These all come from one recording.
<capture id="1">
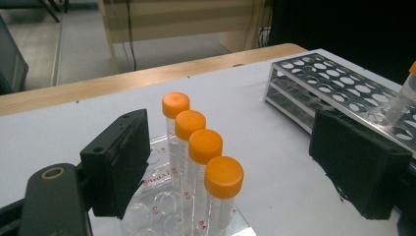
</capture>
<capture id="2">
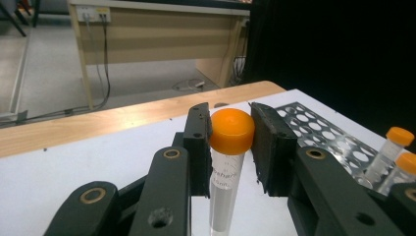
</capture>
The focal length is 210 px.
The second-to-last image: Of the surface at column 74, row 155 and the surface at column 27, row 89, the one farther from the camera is the surface at column 27, row 89.
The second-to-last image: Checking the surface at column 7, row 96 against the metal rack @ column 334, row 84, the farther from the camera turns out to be the surface at column 7, row 96.
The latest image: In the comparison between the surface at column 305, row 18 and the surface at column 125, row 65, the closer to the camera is the surface at column 305, row 18.
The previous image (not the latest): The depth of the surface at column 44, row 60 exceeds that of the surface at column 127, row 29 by 21 inches.
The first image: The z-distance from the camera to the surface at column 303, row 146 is 12 inches.
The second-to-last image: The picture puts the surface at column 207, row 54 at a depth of 81 inches.
